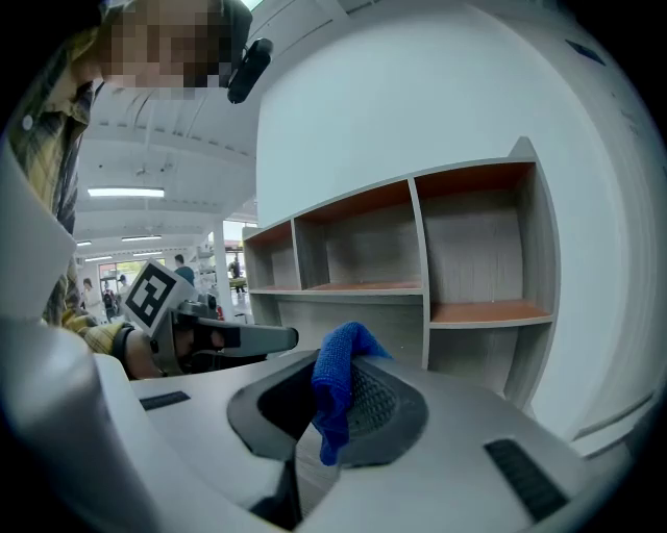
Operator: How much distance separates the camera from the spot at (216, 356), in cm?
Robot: Around 12.6 cm.
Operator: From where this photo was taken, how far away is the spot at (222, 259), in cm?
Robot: It's 345.5 cm away.
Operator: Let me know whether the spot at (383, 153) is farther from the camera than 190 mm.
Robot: Yep
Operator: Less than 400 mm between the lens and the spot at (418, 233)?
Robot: Yep
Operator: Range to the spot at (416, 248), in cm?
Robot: Roughly 38.1 cm from the viewpoint.
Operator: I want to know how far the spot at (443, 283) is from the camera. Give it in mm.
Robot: The camera is 353 mm from the spot at (443, 283).
